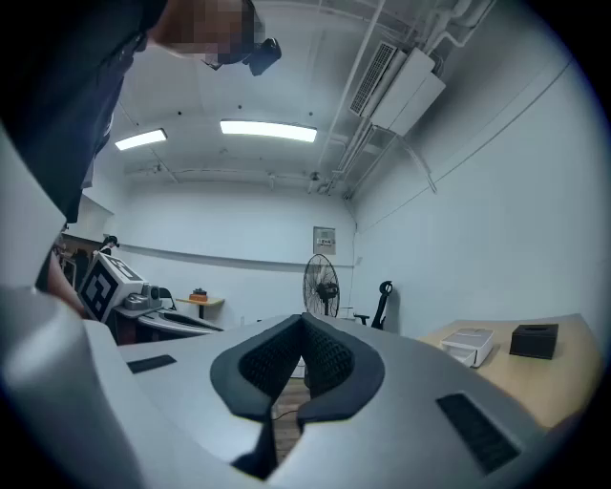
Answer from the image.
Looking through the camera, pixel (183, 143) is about 1.805 metres away.
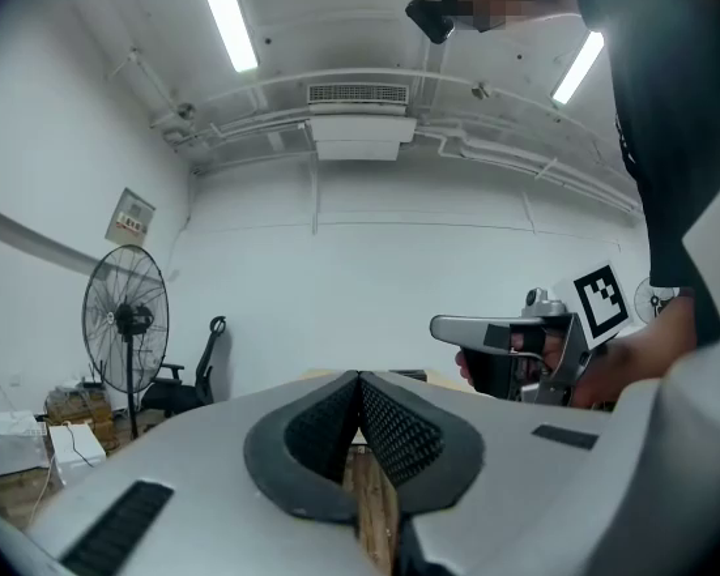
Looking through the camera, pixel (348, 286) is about 1.773 metres away.
